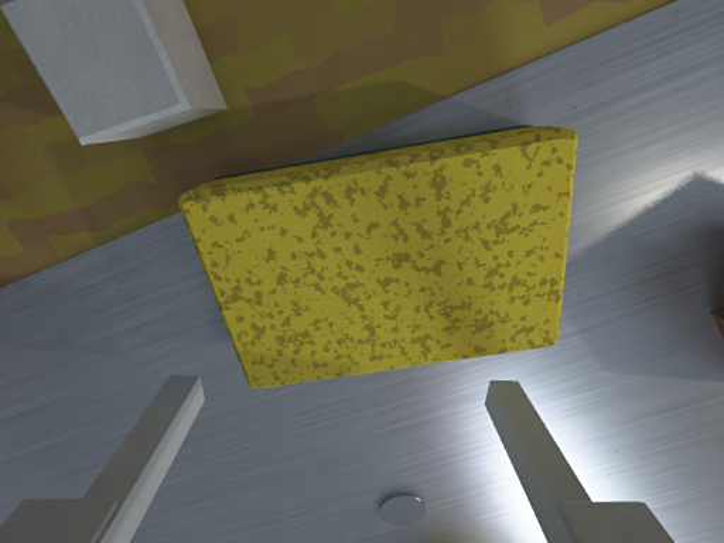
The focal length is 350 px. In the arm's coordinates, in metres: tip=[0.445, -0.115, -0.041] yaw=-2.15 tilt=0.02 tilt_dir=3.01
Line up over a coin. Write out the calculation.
Coin: at (402, 508)
Spot straight below the gripper: (347, 351)
Gap right in the image ≈ 0.030 m
Gap up in the image ≈ -0.097 m
Image right, in the arm's axes = (cos(yaw), sin(yaw)) = (cos(-2.15), sin(-2.15)) = (-0.547, -0.837)
Image up, in the arm's axes = (-sin(yaw), cos(yaw)) = (0.837, -0.547)
Move = gap right × image right + gap up × image up = 0.030 × (-0.547, -0.837) + (-0.097) × (0.837, -0.547) = (-0.098, 0.028) m
Goal = tip + move = (0.445, -0.115) + (-0.098, 0.028) = (0.347, -0.087) m
Distance to move = √((-0.098)² + 0.028²) = 0.102 m
Lined up already (within 0.02 m)? 0.102 ≥ 0.02, so no
